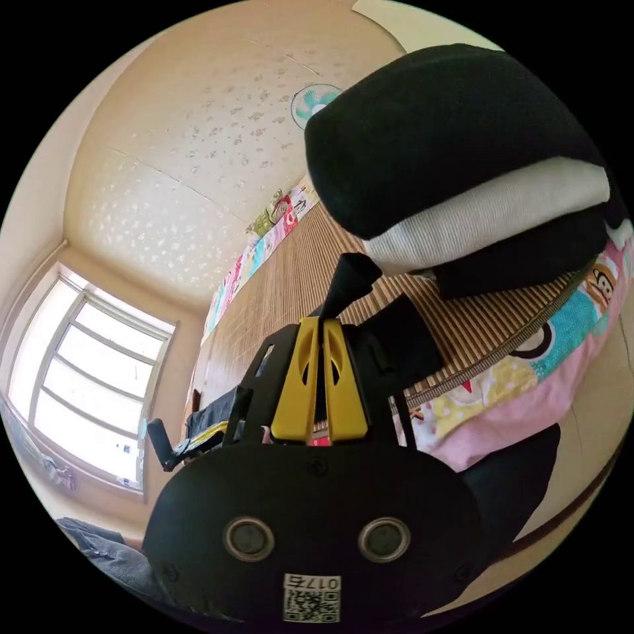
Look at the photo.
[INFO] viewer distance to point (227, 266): 163.4 cm
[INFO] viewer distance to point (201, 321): 195.4 cm
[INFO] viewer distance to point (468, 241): 9.3 cm
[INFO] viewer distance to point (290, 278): 56.7 cm
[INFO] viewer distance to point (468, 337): 16.5 cm
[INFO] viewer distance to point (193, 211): 116.2 cm
